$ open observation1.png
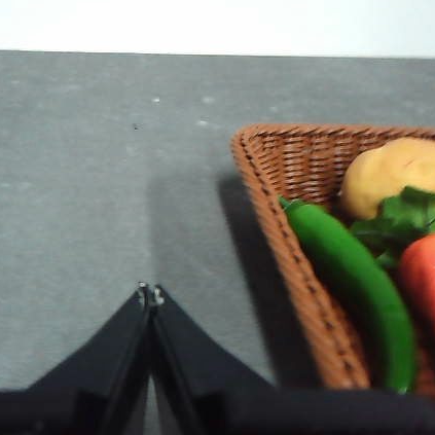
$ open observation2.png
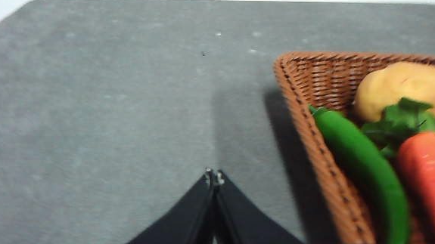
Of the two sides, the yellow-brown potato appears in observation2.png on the right.
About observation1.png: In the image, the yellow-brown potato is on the right.
